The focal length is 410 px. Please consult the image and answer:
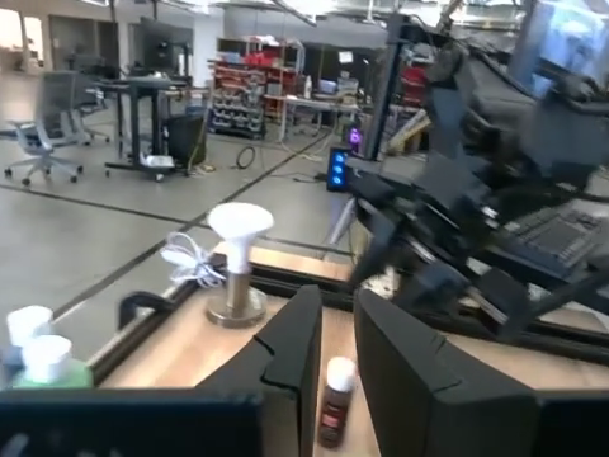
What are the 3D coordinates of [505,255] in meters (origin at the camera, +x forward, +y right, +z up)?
(0.874, 0.427, -0.058)

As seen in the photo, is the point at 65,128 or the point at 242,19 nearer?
the point at 65,128

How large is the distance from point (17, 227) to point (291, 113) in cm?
426.4

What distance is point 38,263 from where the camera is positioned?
2.34m

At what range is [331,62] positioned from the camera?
5734mm

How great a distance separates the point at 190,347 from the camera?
570mm

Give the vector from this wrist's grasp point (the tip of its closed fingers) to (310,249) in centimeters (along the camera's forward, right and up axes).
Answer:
(285.3, 3.0, -13.1)

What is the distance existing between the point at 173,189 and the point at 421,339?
391.7cm

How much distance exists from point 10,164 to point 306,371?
15.438 ft

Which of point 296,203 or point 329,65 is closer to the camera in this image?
point 296,203

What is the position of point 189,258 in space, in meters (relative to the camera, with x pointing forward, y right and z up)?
(0.723, -0.203, -0.053)

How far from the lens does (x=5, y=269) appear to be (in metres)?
2.24

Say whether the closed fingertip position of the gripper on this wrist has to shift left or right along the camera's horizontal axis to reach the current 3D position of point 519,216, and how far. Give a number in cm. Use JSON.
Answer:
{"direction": "right", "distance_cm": 18.3}

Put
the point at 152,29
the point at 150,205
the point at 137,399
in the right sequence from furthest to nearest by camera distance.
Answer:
the point at 152,29 > the point at 150,205 > the point at 137,399

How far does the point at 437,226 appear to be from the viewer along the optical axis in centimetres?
35.2

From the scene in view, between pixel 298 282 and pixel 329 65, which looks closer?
pixel 298 282

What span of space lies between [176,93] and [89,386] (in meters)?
4.70

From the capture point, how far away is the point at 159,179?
4.01 m

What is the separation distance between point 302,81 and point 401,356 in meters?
6.14

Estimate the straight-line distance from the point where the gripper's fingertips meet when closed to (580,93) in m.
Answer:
0.32

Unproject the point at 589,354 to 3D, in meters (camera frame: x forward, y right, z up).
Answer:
(0.639, 0.445, -0.197)

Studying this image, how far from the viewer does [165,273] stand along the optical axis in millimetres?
2427

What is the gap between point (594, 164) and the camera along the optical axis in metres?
0.29

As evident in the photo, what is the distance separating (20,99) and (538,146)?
18.978 feet

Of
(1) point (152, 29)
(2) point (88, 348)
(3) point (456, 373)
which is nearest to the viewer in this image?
(3) point (456, 373)

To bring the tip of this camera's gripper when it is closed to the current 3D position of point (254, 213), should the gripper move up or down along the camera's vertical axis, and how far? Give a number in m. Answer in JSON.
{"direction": "up", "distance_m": 0.041}

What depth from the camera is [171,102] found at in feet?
14.72
